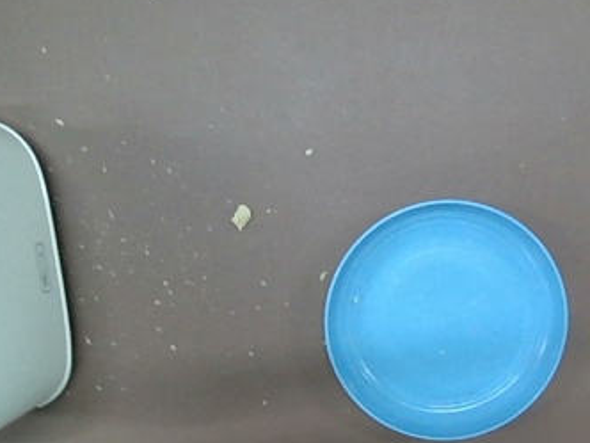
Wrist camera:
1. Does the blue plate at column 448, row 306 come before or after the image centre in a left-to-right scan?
after
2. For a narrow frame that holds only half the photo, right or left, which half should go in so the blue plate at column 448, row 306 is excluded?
left
